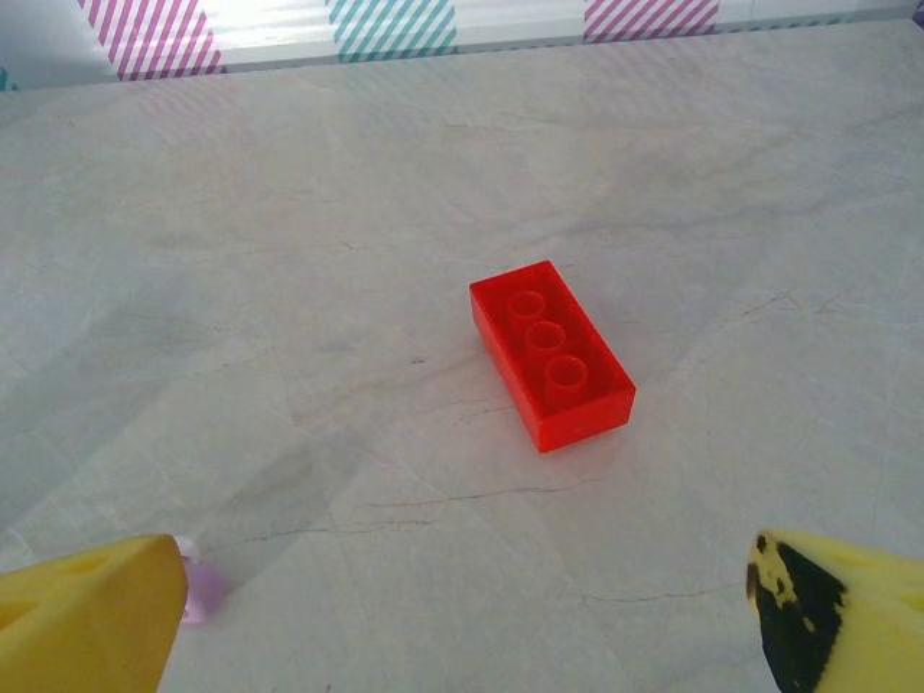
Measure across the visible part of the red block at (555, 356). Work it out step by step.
Real size: about 6.5 cm
Endpoints: (513, 270), (593, 434)
Apparent size = sqrt((593 - 513)^2 + (434 - 270)^2) = 182 px
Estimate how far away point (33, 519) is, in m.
0.190
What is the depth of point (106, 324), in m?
0.248
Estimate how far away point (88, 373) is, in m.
0.230
